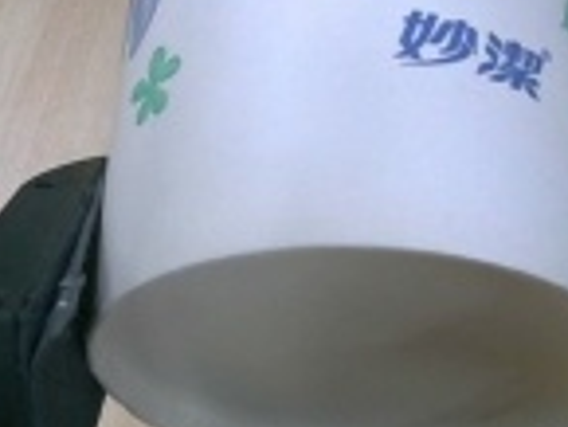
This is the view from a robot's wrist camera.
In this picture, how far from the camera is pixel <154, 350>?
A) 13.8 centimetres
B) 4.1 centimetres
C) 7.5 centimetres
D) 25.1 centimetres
C
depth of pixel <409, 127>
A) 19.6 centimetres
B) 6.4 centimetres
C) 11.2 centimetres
B
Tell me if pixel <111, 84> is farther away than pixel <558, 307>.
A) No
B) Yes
B
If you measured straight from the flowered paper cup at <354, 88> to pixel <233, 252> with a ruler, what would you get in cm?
1.6 centimetres
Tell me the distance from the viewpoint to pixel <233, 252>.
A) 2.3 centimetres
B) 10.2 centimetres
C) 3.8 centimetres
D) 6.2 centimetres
D
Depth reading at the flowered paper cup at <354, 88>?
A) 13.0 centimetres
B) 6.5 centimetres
B
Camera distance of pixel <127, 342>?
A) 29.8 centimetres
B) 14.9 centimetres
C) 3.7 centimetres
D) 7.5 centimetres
D
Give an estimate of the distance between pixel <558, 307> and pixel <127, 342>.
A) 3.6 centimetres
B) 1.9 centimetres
A
